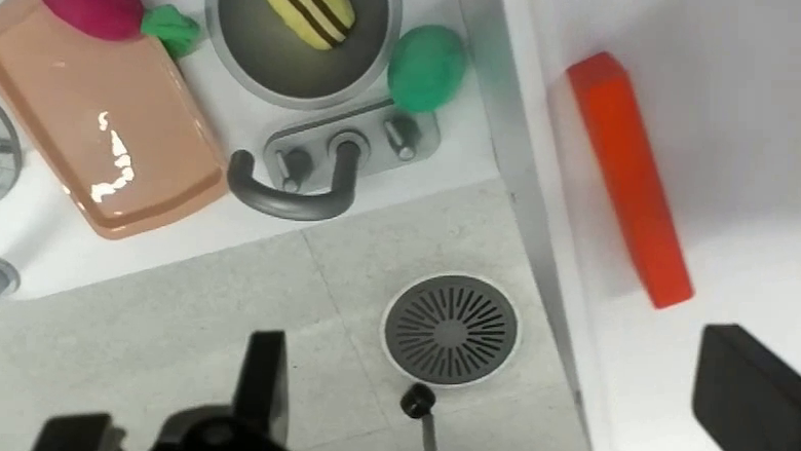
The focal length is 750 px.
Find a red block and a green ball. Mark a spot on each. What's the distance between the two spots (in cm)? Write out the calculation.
Red block: at (633, 179), depth ≈ 25.6 cm
Green ball: at (427, 69), depth ≈ 58.9 cm
Gap in the image plane ≈ 13.5 cm
Depth gap = 58.9 − 25.6 = 33.3 cm
Straight-line distance = √(gap in the image plane² + depth gap²) = √(13.5² + 33.3²) = 35.9 cm
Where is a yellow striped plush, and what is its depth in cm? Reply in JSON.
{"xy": [309, 1], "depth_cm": 63.4}
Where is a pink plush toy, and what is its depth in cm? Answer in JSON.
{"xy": [92, 6], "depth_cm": 56.8}
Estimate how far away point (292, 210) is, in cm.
53.0
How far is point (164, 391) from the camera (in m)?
1.462
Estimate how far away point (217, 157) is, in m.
0.680
